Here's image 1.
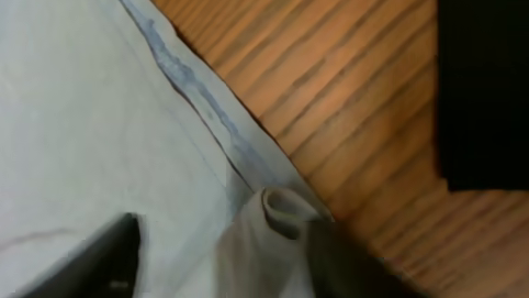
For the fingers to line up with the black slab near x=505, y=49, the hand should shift nine centimetres right.
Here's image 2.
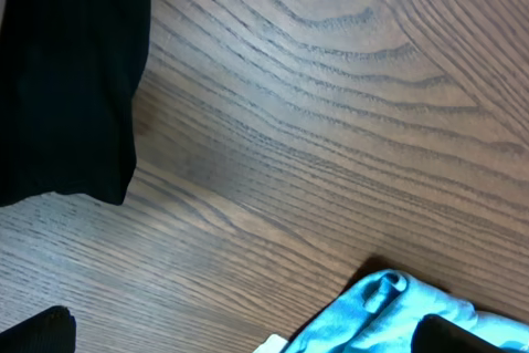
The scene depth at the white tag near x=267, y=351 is twenty-six centimetres.
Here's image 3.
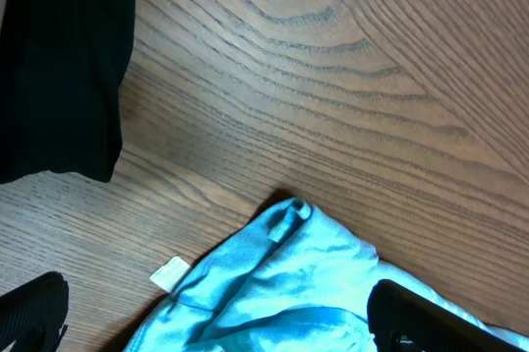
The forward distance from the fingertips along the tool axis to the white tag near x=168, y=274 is ten centimetres.
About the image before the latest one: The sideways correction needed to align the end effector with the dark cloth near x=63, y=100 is five centimetres left.
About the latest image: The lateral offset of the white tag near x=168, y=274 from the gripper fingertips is four centimetres left.
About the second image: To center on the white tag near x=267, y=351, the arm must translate right.
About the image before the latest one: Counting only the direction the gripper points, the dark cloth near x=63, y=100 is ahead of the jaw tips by four centimetres.
